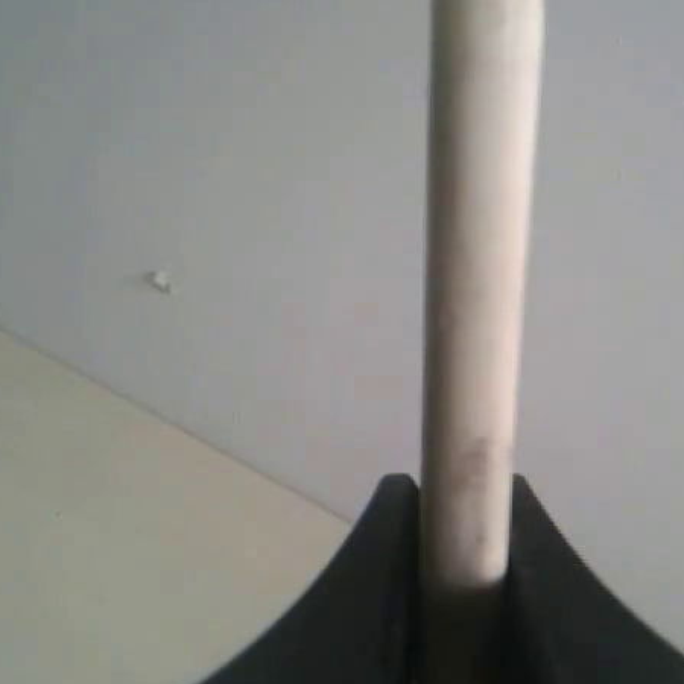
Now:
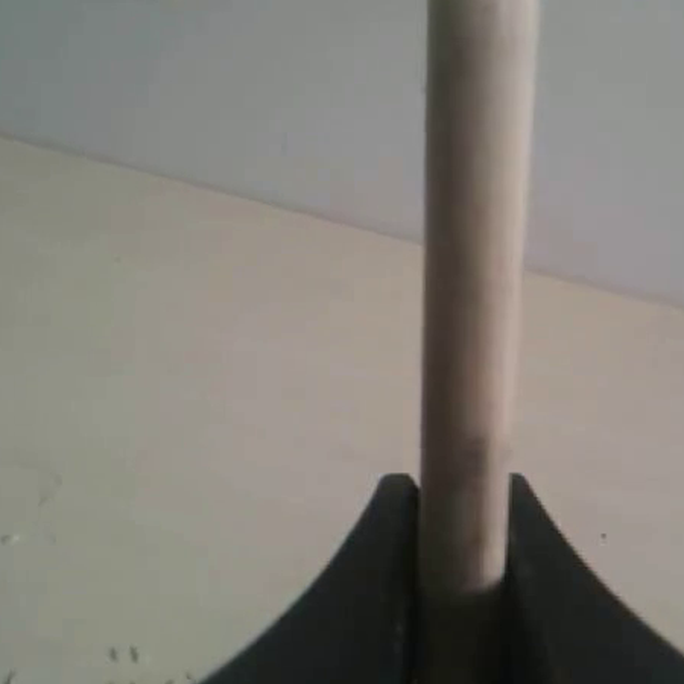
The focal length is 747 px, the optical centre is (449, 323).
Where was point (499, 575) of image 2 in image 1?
moved
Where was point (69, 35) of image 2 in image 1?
[106, 312]
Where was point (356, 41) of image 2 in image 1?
[306, 372]
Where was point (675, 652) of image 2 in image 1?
on the gripper
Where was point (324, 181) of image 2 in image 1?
[273, 456]
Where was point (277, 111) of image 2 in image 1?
[244, 401]
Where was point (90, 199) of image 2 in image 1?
[87, 445]
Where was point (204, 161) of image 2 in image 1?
[188, 418]
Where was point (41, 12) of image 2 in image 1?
[90, 293]
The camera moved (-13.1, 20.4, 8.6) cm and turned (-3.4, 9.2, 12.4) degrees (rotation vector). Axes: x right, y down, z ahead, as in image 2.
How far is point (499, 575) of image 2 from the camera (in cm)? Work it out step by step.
Same point in image 1: it moved, so can't triangulate
Depth by eye: about 9.0 cm
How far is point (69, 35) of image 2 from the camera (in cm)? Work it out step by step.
Same point in image 1: (106, 312)
Lens distortion: small
With the camera's turn undone = (106, 312) rotated by (3.4, -9.2, -12.4) degrees = (-50, 359)
Disparity in y = 359 - 35 = 324 px
Pixels from centre = 359 - 323 = 36 px
Depth = (focal length * move down - pixels from centre * move ahead) / disparity = (747 * 20.4 - 36 * 8.6) / 324 = (15238.8 - 309.6) / 324 = 14929.2 / 324 = 46.1 cm
